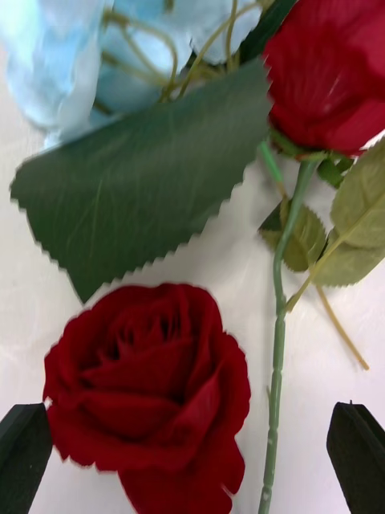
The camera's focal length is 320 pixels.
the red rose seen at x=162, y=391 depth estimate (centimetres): 11.0
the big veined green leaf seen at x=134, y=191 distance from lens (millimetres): 98
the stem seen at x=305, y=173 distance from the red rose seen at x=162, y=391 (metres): 0.127
